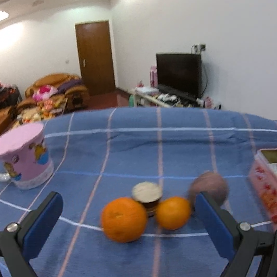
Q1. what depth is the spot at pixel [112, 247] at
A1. 134 mm

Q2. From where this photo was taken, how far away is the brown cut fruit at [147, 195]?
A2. 166 mm

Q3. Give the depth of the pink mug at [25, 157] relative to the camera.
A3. 188 mm

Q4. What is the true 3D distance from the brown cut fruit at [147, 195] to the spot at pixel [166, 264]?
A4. 79 mm

